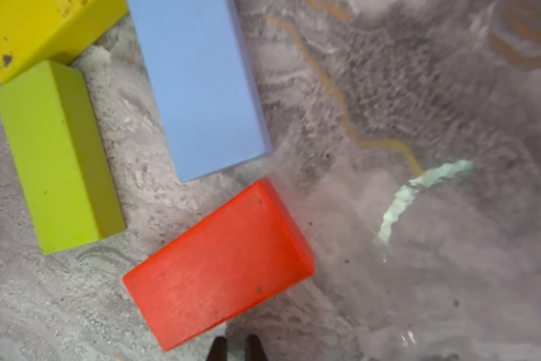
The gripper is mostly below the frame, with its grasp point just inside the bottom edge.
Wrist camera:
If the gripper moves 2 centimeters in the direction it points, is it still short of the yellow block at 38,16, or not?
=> yes
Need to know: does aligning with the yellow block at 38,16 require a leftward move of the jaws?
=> yes
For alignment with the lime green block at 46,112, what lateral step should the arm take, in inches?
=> Roughly 2.6 inches to the left.
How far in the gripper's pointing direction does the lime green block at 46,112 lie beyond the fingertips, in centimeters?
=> 3.1 centimeters or so.
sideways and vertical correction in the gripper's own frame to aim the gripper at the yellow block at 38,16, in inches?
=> It's 2.6 inches to the left and 4.0 inches up.
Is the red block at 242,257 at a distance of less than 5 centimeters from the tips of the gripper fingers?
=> yes
